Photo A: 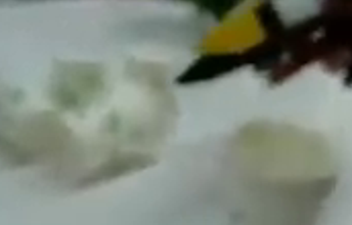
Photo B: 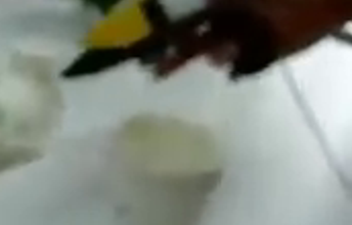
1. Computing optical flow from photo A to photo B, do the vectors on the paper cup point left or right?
left
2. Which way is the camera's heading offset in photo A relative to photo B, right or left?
left
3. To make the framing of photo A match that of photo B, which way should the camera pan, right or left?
right
